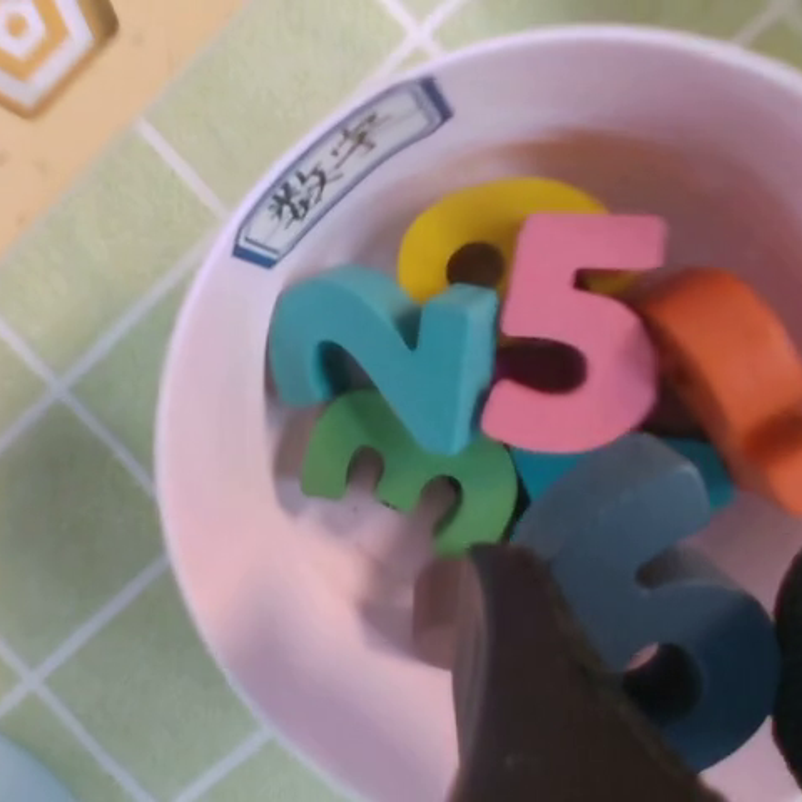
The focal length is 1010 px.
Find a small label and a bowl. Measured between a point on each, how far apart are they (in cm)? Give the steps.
Small label: pixel (341, 167), depth ≈ 16.0 cm
Bowl: pixel (201, 435), depth ≈ 17.0 cm
Difference across the image ≈ 4.8 cm
Depth difference = 17.0 − 16.0 = 1.0 cm
Straight-line distance = √(difference across the image² + depth difference²) = √(4.8² + 1.0²) = 4.9 cm
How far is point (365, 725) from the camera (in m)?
0.173
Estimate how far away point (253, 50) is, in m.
0.193
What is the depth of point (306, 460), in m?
0.189
